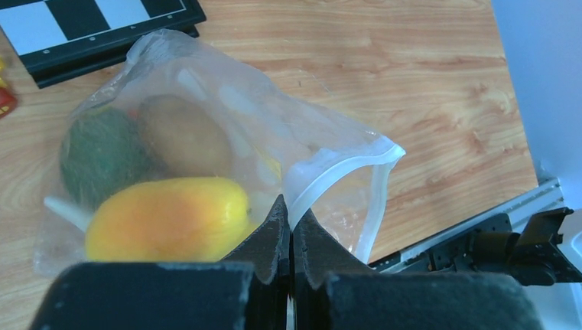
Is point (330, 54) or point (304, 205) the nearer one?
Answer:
point (304, 205)
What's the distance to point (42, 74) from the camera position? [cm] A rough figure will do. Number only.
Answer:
27
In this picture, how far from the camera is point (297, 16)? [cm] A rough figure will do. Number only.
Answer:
42
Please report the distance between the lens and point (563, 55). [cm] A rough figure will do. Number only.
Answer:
61
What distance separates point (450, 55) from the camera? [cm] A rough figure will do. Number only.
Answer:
55
